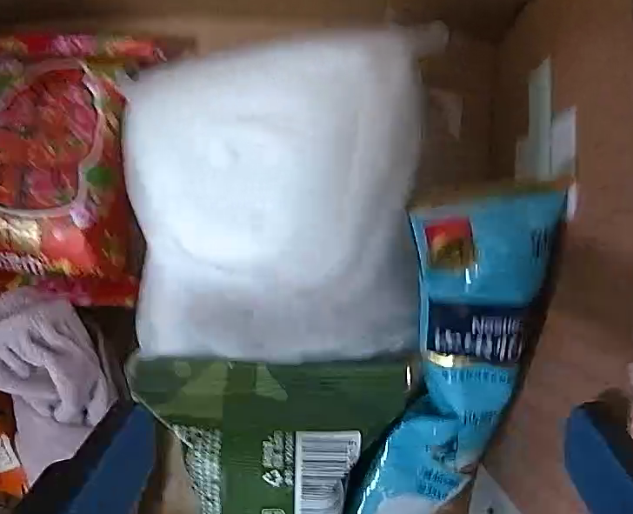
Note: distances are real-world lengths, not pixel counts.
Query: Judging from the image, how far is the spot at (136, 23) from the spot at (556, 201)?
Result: 18cm
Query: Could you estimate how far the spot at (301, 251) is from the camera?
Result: 15cm
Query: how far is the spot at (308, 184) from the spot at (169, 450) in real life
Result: 13cm
